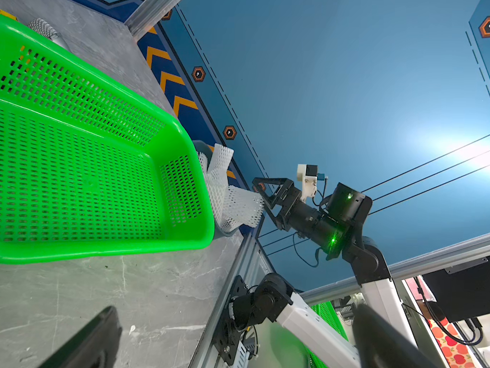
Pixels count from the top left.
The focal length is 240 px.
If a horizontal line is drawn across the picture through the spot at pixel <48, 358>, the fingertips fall above it.
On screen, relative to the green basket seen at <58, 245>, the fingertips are lower.
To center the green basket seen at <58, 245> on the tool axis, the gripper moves 17cm to the left and 6cm down.
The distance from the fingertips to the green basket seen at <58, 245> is 21cm.
